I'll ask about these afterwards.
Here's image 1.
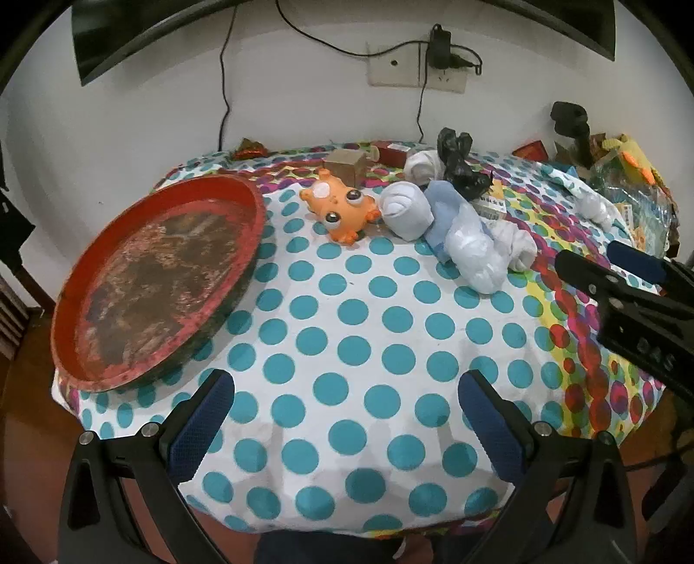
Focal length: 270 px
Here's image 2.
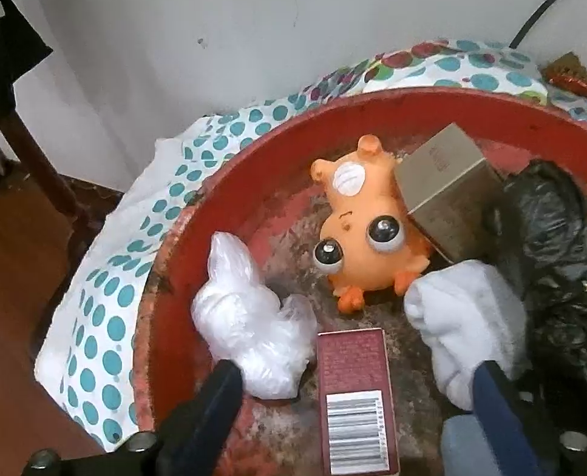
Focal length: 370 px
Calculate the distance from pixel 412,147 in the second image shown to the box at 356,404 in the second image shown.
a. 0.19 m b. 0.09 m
a
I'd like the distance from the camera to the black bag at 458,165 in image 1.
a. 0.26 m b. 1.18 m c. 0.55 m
a
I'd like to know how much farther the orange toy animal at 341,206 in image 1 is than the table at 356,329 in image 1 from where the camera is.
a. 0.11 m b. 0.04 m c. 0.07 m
b
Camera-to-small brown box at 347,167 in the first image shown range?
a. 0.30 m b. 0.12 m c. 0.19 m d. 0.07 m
a
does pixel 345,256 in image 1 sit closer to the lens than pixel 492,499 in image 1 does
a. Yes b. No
b
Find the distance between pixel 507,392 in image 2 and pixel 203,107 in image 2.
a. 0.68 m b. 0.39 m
a
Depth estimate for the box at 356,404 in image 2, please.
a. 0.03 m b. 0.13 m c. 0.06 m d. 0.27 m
b
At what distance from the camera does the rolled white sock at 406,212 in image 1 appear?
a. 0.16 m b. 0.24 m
b
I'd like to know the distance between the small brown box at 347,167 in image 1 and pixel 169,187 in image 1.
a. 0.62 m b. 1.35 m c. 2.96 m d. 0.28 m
d
